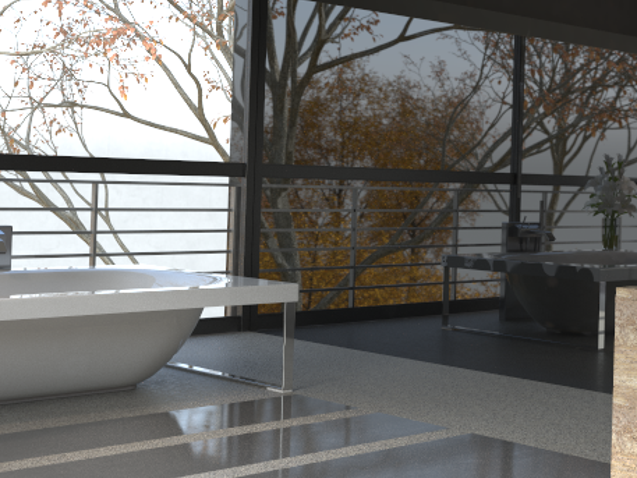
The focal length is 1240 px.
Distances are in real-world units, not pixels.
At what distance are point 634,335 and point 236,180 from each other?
869 cm

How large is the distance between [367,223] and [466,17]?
4.50 ft

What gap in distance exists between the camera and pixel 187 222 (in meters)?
9.73

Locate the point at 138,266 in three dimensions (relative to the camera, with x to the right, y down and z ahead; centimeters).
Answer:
(-94, 14, 668)

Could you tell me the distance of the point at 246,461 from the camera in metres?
4.46

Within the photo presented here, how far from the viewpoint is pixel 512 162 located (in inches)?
251

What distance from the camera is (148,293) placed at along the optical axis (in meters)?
5.34

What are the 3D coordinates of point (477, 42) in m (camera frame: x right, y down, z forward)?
(0.85, -1.06, 6.55)

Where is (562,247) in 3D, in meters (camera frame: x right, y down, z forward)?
(1.22, 0.04, 6.14)

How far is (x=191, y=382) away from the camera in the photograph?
6.10 metres

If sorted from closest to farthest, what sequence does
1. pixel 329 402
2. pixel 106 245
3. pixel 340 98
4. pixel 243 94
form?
pixel 329 402
pixel 340 98
pixel 106 245
pixel 243 94

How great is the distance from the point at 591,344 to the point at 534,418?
86 centimetres

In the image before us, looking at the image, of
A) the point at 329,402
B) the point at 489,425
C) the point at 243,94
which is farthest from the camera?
the point at 243,94

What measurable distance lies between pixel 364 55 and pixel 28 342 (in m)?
2.86

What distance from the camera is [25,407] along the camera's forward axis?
5.42 m

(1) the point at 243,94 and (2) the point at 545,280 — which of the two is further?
(1) the point at 243,94

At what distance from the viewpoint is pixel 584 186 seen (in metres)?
6.02

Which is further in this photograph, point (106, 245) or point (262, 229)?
point (106, 245)

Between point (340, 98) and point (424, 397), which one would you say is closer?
point (424, 397)

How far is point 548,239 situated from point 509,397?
0.89 metres

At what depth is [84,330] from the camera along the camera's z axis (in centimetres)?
542

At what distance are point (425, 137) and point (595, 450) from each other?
2618 millimetres

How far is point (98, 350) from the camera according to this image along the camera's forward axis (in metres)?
5.52
